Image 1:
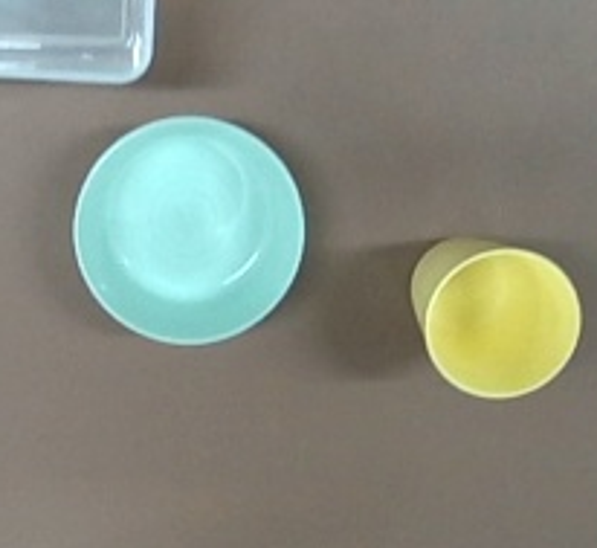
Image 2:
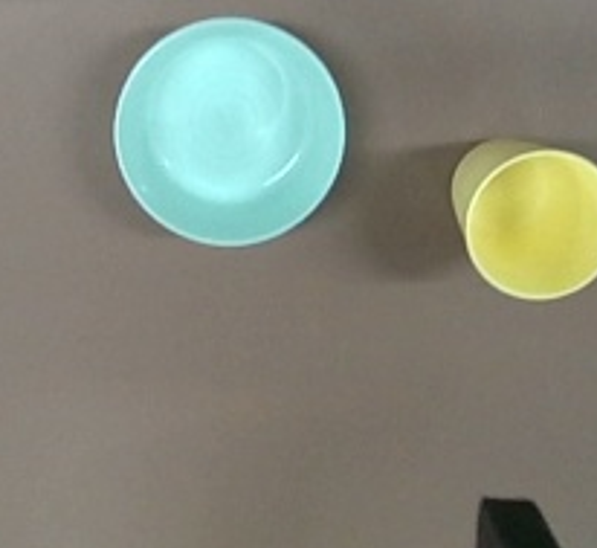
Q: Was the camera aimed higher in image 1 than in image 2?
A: Yes
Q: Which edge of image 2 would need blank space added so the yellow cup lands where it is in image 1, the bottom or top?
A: Top
